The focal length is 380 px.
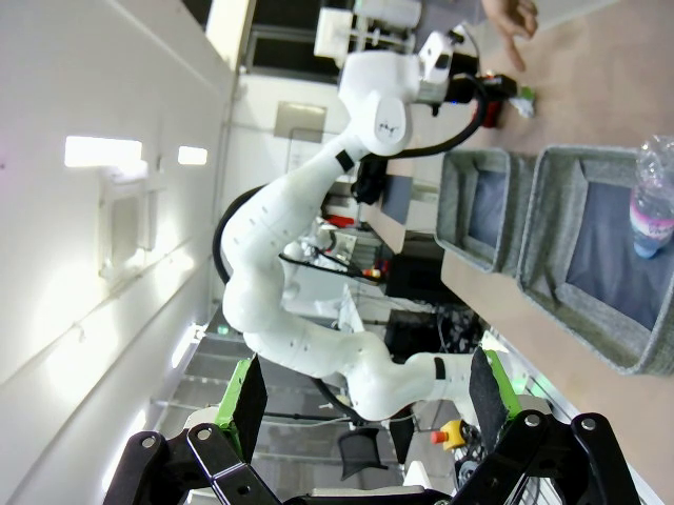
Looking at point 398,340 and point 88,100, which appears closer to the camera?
point 88,100

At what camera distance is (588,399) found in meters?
0.423

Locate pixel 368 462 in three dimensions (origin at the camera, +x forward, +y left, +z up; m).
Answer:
(2.481, -0.236, -1.399)

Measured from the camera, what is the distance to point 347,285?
8.552 ft

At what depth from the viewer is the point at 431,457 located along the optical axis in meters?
1.079

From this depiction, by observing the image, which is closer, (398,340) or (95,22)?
(95,22)

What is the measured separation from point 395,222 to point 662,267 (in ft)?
5.586

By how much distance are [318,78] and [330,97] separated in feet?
1.042

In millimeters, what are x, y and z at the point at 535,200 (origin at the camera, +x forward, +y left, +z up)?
(502, -290, 92)

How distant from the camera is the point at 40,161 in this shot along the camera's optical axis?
1.551 metres

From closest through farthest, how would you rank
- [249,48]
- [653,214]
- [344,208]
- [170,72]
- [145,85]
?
[653,214] → [145,85] → [170,72] → [249,48] → [344,208]

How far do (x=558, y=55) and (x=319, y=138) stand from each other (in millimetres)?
4925

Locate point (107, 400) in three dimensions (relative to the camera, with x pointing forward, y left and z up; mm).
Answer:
(2459, 1718, -1033)

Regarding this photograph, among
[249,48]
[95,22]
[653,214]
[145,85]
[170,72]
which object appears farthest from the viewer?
[249,48]

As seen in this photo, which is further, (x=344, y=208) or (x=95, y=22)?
(x=344, y=208)

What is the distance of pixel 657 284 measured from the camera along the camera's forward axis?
330 millimetres

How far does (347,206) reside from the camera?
5.779 metres

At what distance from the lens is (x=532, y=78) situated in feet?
2.027

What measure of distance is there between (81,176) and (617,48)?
99.23 inches

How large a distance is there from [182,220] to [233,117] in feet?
6.320

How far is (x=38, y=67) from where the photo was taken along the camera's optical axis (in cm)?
134.6

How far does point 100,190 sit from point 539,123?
2.529 metres

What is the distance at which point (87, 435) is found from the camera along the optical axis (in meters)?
2.128
